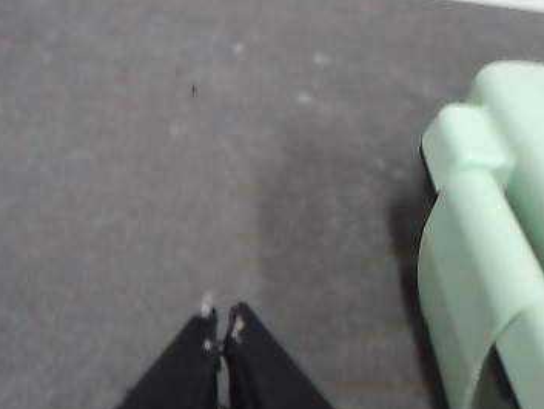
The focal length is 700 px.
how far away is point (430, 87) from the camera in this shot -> 52.5 centimeters.
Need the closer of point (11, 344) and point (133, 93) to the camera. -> Point (11, 344).
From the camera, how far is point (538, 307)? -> 21.6 centimeters.
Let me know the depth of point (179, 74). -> 47.3 centimeters.
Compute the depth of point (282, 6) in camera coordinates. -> 61.7 centimeters.
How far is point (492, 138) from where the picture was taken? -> 29.4 centimeters.
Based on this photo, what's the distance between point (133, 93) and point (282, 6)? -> 22.7 centimeters.
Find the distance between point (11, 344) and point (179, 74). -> 25.5 centimeters.
